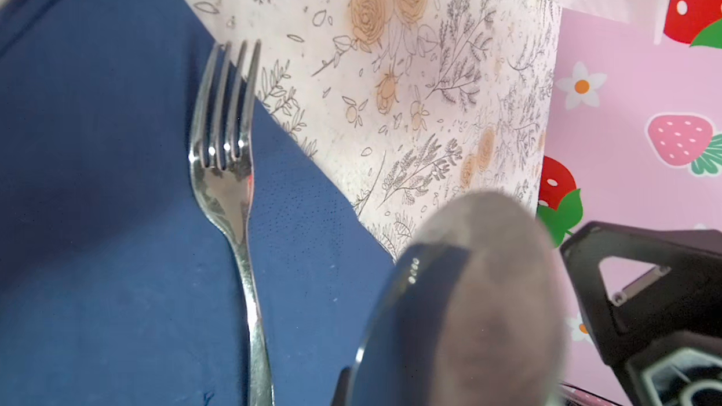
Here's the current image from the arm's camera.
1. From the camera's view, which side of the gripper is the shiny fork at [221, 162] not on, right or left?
right
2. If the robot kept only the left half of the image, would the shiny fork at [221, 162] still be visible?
yes
